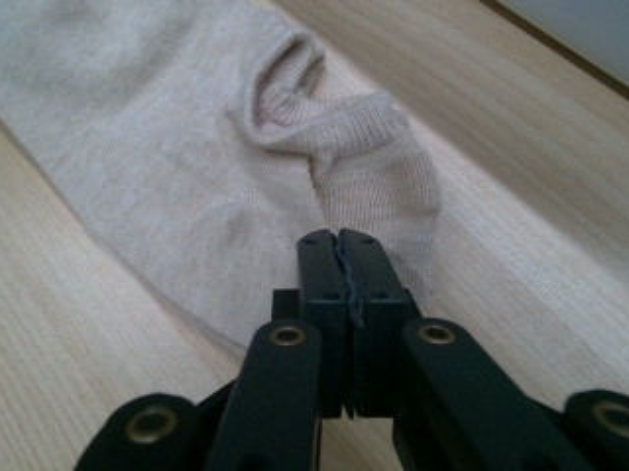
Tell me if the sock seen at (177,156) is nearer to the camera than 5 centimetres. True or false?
false
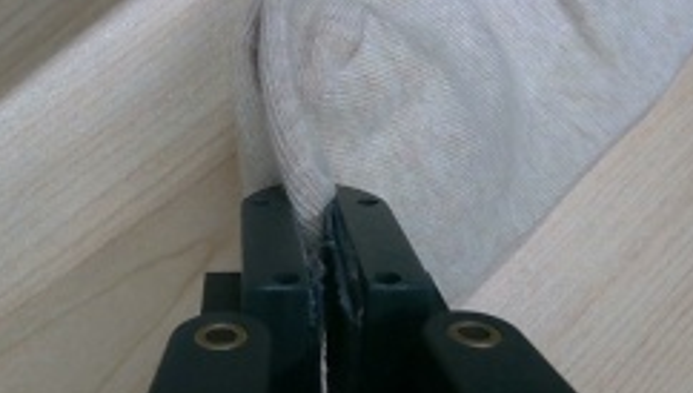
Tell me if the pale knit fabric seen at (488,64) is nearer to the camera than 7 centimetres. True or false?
false
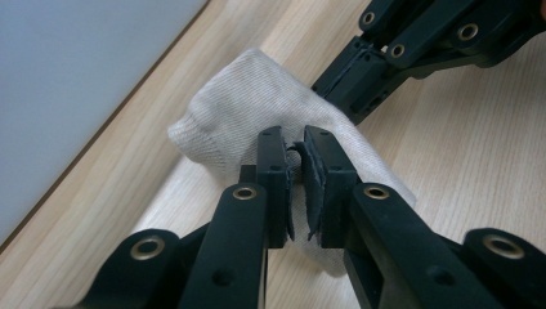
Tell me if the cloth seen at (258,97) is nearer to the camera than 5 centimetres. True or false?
false
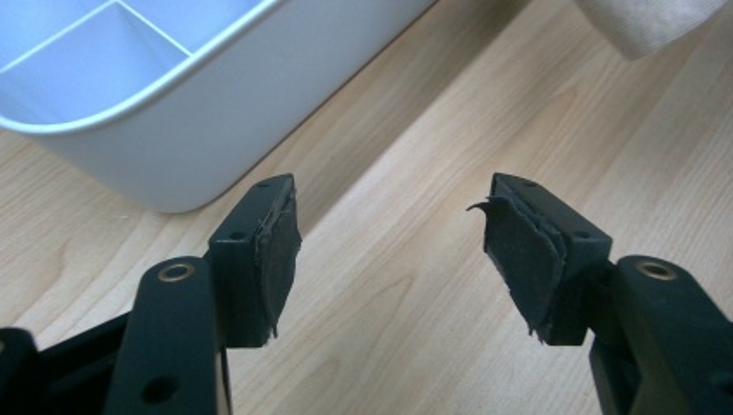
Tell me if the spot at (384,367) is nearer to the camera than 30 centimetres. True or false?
true
